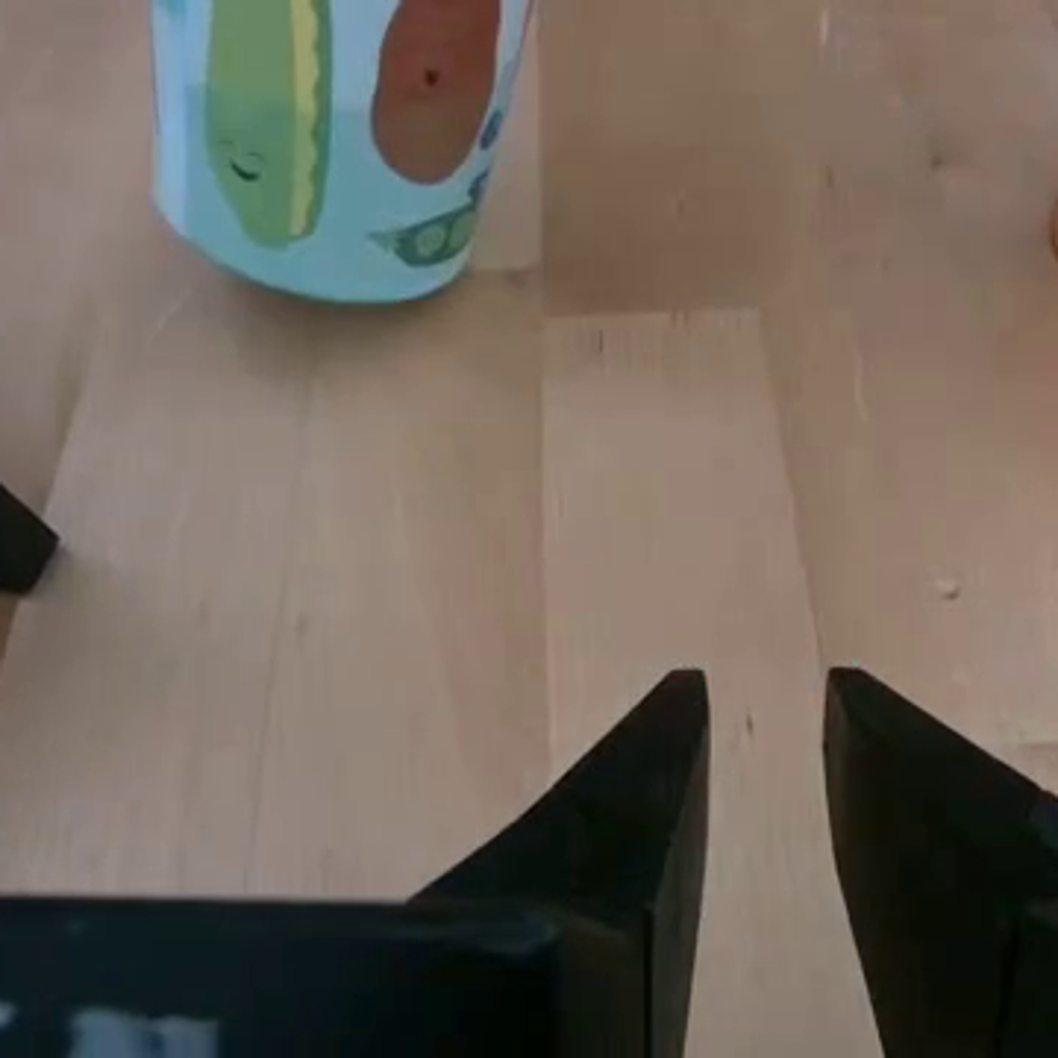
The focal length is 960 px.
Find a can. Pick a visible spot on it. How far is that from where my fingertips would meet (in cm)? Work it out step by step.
Where the fingertips would meet: pixel (761, 706), depth ≈ 11.0 cm
Can: pixel (333, 101), depth ≈ 15.1 cm
Forward = object depth − fingertip depth = 15.1 − 11.0 = 4.1 cm
Right of the fingertips ≈ -6.4 cm
Down from the fingertips ≈ -8.9 cm
Total distance = √(forward² + right² + down²) = √(4.1² + (-6.4)² + (-8.9)²) = 11.7 cm
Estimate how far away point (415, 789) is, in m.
0.15
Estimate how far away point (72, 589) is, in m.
0.17
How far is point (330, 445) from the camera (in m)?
0.18
